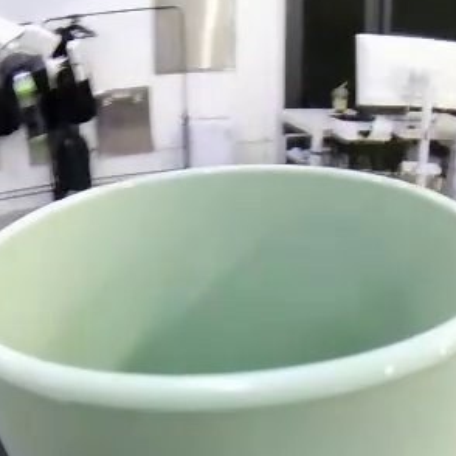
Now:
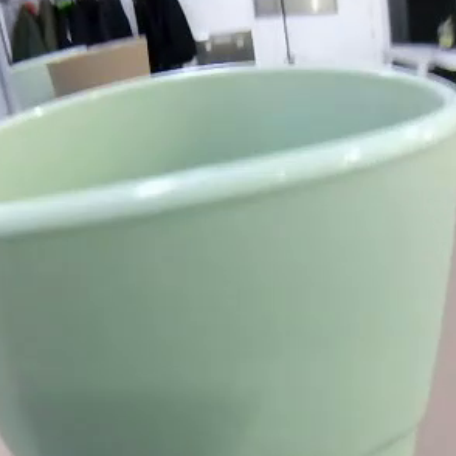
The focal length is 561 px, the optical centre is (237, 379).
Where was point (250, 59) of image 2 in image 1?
[146, 117]
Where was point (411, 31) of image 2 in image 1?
[304, 91]
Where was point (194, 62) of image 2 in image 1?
[93, 118]
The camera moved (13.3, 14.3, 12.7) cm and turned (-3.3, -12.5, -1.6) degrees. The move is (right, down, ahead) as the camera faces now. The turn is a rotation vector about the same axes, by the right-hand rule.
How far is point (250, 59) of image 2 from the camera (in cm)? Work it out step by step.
Match in image 1: (146, 117)
Lens distortion: too large to triangulate
Estimated depth ≈ 365.0 cm
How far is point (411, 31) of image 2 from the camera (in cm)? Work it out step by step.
Match in image 1: (304, 91)
Lens distortion: too large to triangulate
Estimated depth ≈ 363.7 cm
